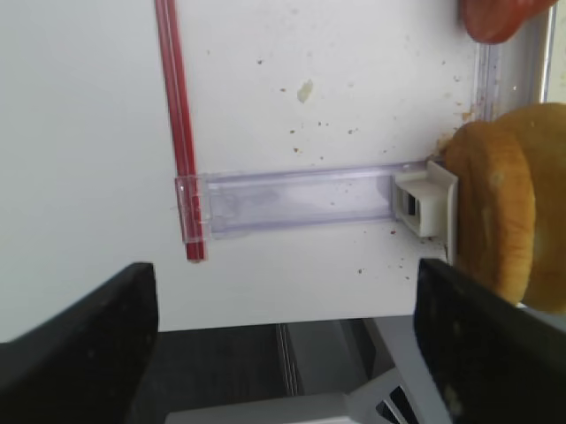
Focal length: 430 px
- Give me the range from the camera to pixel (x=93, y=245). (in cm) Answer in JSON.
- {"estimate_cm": 25.5}
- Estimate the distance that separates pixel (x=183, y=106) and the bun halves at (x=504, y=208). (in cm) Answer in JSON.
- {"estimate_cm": 16.2}
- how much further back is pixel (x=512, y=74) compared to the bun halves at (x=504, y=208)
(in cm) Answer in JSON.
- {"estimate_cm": 6.8}
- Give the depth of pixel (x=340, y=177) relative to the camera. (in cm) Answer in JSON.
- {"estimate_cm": 24.9}
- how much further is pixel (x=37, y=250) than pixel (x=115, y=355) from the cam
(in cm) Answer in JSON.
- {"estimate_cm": 15.8}
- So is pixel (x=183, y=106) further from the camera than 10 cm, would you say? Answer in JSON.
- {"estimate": true}
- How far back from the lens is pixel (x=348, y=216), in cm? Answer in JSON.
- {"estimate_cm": 25.6}
